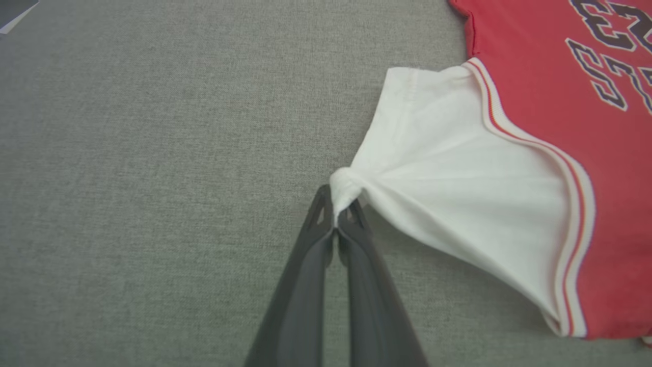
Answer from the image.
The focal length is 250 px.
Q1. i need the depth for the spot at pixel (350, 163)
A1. 13.6 centimetres

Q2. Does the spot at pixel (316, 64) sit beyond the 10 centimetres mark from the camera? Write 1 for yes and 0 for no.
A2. 1

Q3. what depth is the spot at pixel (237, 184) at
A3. 12.9 centimetres

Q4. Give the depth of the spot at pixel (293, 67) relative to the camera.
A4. 16.0 centimetres

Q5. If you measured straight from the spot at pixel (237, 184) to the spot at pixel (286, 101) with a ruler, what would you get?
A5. 5.8 centimetres

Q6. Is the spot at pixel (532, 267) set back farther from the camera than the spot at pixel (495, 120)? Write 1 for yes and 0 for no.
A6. 0

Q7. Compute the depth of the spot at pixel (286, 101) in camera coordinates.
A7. 14.9 centimetres

